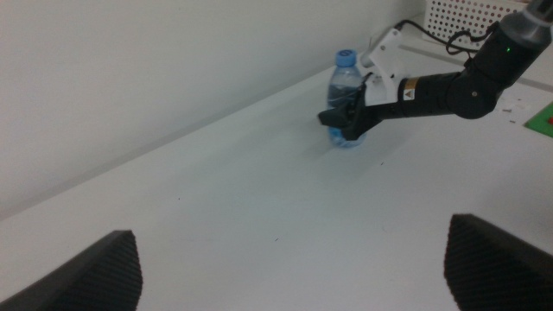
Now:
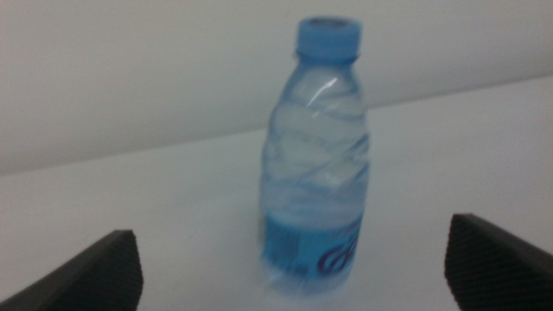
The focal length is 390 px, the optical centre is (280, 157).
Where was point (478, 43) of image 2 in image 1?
[285, 53]
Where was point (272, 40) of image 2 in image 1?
[144, 88]
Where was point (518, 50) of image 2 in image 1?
[313, 49]
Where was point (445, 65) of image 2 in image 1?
[267, 71]
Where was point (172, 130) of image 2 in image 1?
[88, 163]
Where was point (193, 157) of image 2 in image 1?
[111, 179]
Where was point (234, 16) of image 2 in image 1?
[114, 81]
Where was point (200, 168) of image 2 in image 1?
[119, 186]
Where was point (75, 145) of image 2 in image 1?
[22, 191]
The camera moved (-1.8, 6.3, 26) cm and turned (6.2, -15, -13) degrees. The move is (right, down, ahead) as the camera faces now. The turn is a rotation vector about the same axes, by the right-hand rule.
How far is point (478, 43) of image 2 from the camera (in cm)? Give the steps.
Same point in image 1: (285, 53)
Lens distortion: small
Without the rotation = (285, 53) rotated by (-6.2, 15, 13) degrees = (407, 109)
Disparity in x = 407 - 478 = -71 px
Pixels from centre = 407 - 280 = 127 px
Depth = (focal length * move right - pixels from centre * move ahead) / disparity = (390 * (-1.8) - 127 * 26) / (-71) = (-702 - 3302) / (-71) = -4004 / (-71) = 56.4 cm
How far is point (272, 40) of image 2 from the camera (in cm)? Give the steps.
Same point in image 1: (144, 88)
Lens distortion: small
Without the rotation = (144, 88) rotated by (-6.2, 15, 13) degrees = (265, 117)
Disparity in y = 117 - 40 = 77 px
Pixels from centre = 117 - 157 = -40 px
Depth = (focal length * move down - pixels from centre * move ahead) / disparity = (390 * 6.3 - (-40) * 26) / 77 = (2457 - (-1040)) / 77 = 3497 / 77 = 45.4 cm
